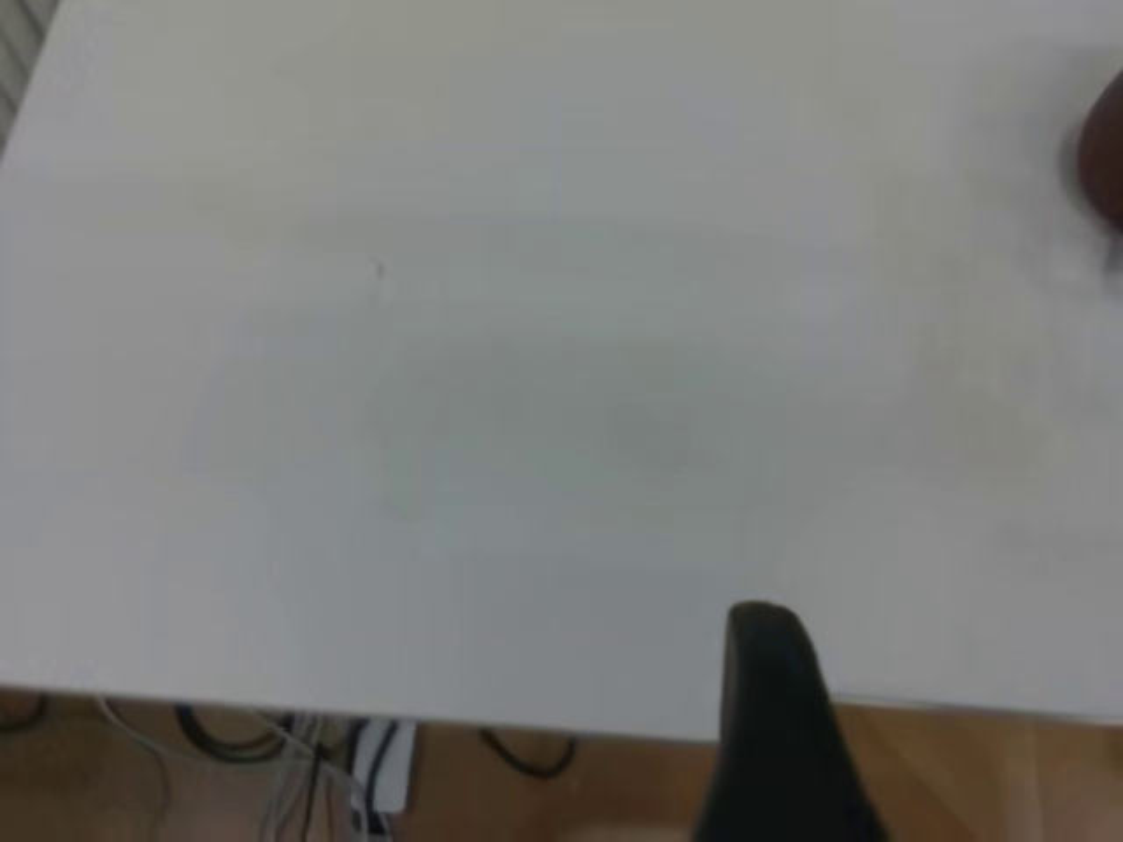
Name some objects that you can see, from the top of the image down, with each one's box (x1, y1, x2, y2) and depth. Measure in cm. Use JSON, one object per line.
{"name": "black cable", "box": [0, 695, 49, 735], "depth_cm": 151.3}
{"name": "black cable", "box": [174, 705, 295, 763], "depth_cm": 150.0}
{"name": "white power strip", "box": [351, 717, 416, 814], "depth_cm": 145.3}
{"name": "black cable", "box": [479, 730, 577, 781], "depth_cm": 147.4}

